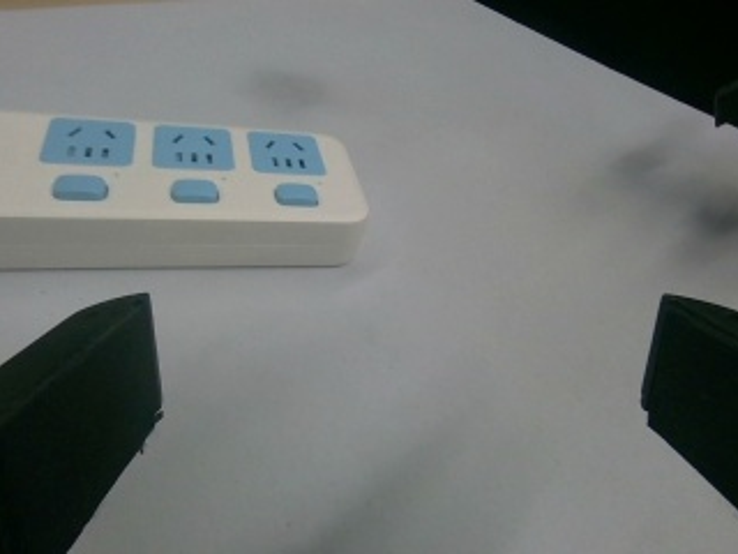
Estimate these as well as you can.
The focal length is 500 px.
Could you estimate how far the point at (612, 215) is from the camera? 331mm
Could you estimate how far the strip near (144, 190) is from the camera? 196mm
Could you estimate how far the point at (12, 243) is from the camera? 179mm
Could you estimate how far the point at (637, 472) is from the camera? 198mm
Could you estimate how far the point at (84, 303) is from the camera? 188mm
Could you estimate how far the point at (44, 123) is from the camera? 210mm
